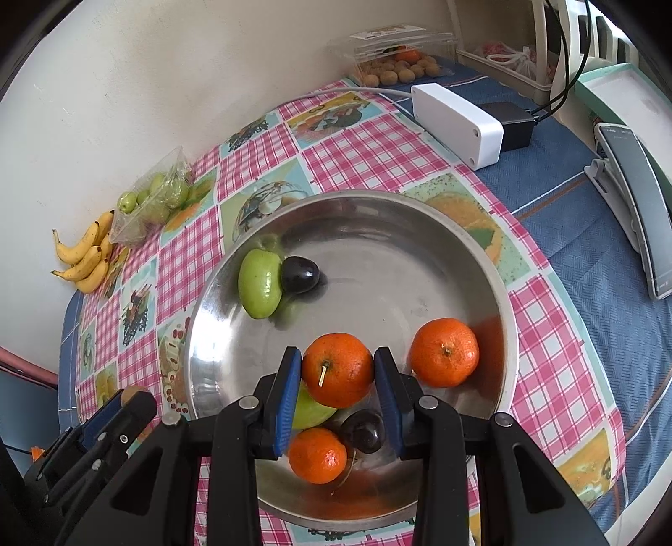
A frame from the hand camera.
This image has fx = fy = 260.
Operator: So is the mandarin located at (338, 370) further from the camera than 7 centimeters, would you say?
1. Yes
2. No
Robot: 1
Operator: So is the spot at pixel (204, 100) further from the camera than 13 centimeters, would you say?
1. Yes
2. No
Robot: 1
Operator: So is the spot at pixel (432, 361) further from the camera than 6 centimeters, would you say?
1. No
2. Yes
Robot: 2
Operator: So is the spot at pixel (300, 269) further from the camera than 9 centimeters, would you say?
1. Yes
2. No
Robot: 1
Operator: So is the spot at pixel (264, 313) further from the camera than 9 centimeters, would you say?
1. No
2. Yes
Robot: 2
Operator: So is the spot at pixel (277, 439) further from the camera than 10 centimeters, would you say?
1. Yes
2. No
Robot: 2
